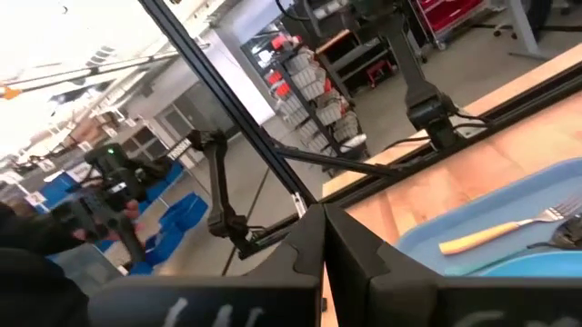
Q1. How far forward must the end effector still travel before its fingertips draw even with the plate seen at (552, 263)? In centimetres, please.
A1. roughly 19.2 centimetres

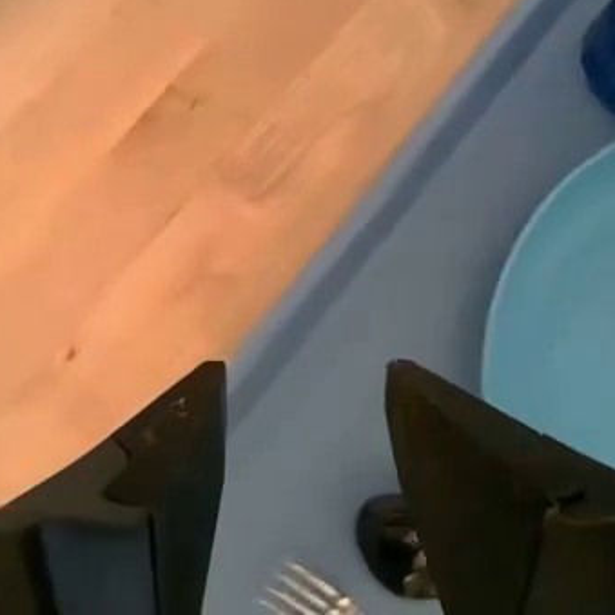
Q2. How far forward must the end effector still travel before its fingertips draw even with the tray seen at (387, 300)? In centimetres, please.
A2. roughly 16.5 centimetres

